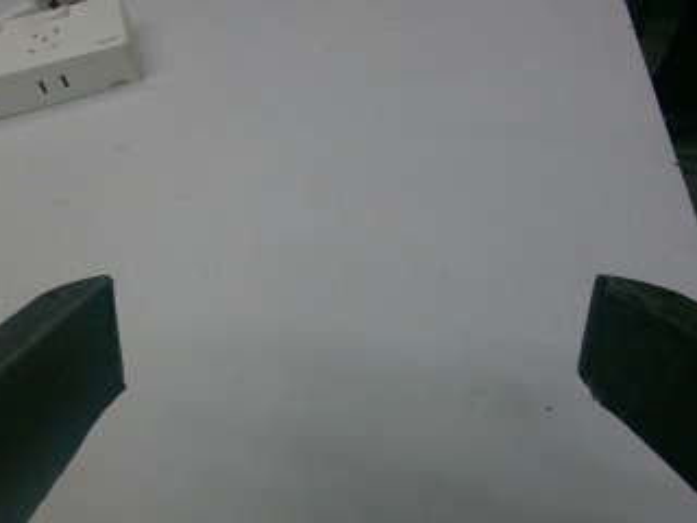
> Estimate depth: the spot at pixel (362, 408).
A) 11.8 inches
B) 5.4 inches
B)
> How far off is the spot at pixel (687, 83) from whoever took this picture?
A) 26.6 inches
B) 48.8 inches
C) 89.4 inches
B)
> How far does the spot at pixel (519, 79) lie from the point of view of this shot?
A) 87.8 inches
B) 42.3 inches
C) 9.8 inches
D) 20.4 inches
C)
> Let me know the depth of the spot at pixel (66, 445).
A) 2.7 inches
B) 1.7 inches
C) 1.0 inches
A)
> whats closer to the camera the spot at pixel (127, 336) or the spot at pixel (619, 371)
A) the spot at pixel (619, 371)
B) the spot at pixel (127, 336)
A)
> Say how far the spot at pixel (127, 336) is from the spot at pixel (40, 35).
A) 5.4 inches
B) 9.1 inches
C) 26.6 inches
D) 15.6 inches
B)
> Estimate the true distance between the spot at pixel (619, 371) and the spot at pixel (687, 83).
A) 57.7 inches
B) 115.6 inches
A)
